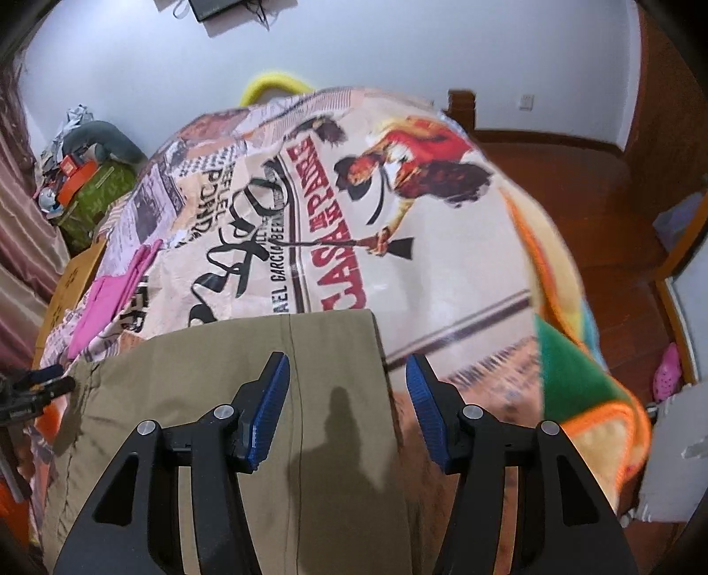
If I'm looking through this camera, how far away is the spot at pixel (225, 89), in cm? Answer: Approx. 92.9 cm
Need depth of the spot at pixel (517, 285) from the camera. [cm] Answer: Approx. 16.1 cm
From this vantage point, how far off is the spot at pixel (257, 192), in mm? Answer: Approx. 327 mm
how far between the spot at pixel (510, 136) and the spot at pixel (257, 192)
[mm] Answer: Approx. 1474 mm
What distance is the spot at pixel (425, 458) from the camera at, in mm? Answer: Approx. 146 mm
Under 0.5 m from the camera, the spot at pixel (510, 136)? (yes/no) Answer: No
